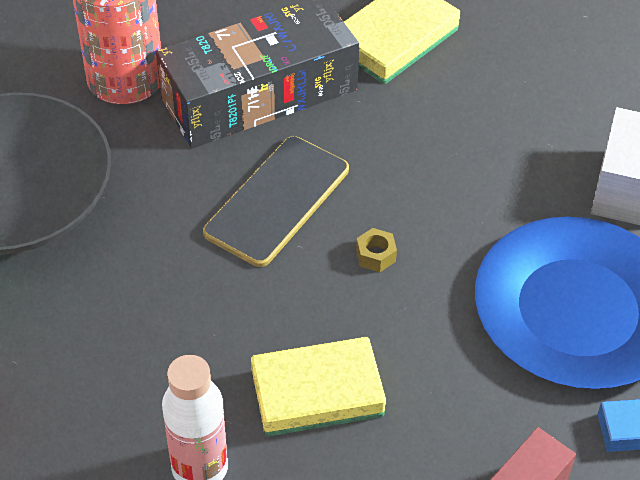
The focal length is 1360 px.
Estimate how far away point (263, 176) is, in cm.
124.6
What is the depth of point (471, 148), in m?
1.282
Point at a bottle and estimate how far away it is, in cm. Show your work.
Location: (194, 421)
Opposite edges: (164, 420), (223, 415)
Span in pixels = √((223 - 164)² + (420 - 415)²) = 59 px
True span ≈ 4.3 cm
Distance = focal length · true span / span in pixels = 1360 · 4.3 / 59 = 99.1 cm
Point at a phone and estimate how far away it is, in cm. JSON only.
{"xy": [275, 201], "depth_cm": 122.8}
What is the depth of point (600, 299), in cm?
116.9
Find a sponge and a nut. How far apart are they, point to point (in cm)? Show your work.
Sponge: at (317, 386), depth ≈ 108.6 cm
Nut: at (376, 258), depth ≈ 117.7 cm
Gap across the image ≈ 11.3 cm
Depth gap = 117.7 - 108.6 = 9.1 cm
Straight-line distance = √(gap across the image² + depth gap²) = √(11.3² + 9.1²) = 14.5 cm
